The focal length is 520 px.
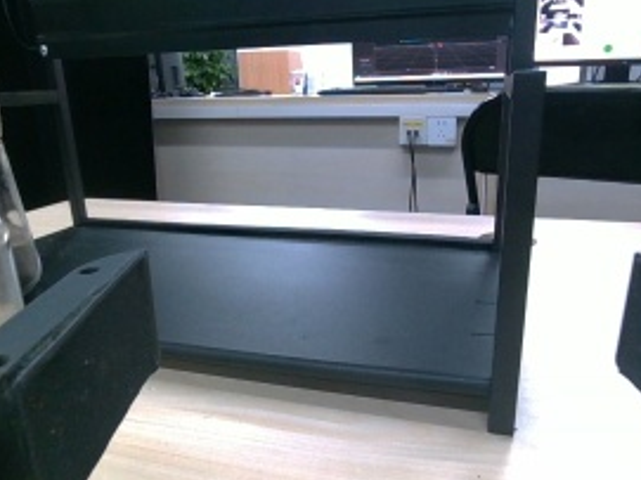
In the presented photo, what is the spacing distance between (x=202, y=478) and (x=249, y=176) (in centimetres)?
183.4

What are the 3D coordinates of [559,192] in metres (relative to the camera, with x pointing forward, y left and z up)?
(1.702, -0.803, 0.159)

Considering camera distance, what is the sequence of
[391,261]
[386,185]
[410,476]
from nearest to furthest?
[410,476]
[391,261]
[386,185]

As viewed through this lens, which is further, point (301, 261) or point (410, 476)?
point (301, 261)

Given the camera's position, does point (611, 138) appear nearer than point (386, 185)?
Yes

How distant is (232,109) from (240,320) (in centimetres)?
171.6

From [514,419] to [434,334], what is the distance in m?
0.080

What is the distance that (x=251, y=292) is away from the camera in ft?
1.277

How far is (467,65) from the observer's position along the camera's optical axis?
2.005 metres

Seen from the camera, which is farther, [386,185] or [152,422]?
[386,185]

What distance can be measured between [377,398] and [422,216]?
1.263ft

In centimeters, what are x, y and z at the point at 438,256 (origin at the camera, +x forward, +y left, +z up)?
(46.0, -10.6, -1.5)

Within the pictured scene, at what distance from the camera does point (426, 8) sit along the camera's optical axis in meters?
0.389

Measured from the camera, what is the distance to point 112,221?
1.947 feet

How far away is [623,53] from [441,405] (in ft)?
6.387

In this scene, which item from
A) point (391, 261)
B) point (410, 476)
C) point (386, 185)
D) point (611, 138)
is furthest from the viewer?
point (386, 185)

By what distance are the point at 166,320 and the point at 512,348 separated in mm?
217

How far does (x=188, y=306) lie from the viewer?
364mm

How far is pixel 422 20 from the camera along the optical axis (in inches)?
15.60

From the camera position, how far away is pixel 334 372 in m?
0.274

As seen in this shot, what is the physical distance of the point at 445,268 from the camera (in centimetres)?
42.7

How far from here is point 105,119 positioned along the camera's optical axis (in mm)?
1616

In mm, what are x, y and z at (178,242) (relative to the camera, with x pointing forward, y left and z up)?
(534, 145, -2)
